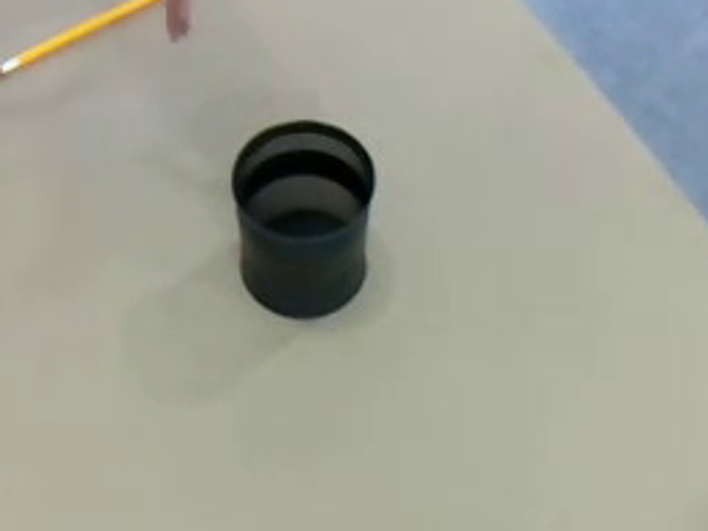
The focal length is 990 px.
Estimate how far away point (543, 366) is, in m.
0.614
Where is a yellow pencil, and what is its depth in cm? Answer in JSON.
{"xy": [36, 53], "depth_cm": 70.4}
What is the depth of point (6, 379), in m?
0.610
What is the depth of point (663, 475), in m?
0.588
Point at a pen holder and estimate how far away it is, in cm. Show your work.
Pixel: (303, 175)
Edges: (303, 123), (303, 317)
Apparent span = 317 - 123 = 194 px
Real span ≈ 12.0 cm
Depth = focal length · real span / apparent span = 990 · 12.0 / 194 = 61.2 cm
